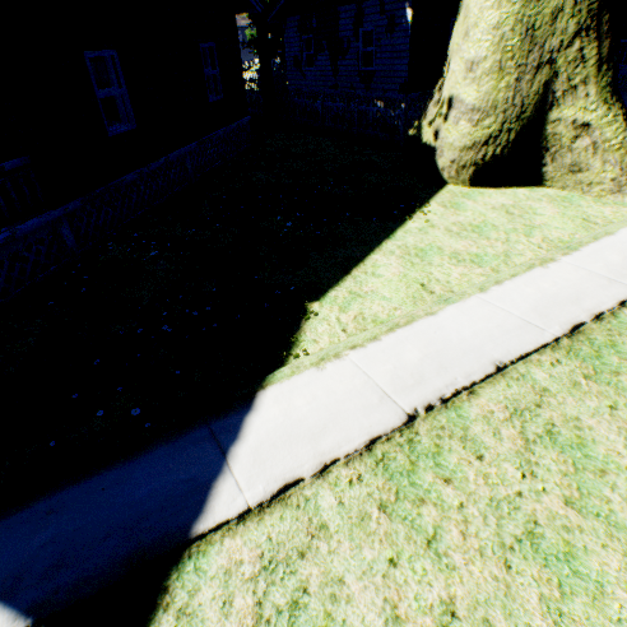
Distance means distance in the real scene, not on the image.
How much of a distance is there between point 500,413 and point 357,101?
45.5ft

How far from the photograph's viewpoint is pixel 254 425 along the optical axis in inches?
163

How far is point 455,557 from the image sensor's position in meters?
3.08

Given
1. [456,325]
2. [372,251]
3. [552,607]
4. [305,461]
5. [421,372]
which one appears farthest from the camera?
[372,251]

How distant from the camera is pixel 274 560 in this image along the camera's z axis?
309 centimetres

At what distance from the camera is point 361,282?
21.5ft

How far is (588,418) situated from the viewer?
4049 millimetres

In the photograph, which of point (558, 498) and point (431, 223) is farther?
point (431, 223)

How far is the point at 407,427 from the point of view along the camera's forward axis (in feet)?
13.3

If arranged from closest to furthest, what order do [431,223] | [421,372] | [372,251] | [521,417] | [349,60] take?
[521,417]
[421,372]
[372,251]
[431,223]
[349,60]

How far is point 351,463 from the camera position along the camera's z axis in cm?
374

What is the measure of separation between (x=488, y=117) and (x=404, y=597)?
9355 mm

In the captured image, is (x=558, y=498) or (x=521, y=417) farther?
(x=521, y=417)

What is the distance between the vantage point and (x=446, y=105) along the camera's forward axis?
9836mm

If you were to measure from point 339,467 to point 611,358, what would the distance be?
3271mm

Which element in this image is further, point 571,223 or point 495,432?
point 571,223

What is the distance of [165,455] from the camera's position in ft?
12.7

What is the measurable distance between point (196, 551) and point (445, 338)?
3.53 m

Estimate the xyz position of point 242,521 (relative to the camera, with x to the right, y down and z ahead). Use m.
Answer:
(-0.58, 1.67, 3.33)

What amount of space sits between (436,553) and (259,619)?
1.32 metres

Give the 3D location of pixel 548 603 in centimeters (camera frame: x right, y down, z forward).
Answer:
(151, 187, 284)

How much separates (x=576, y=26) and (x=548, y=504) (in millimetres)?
9025

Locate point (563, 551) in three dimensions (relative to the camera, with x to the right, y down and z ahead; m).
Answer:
(1.76, 1.67, 3.10)
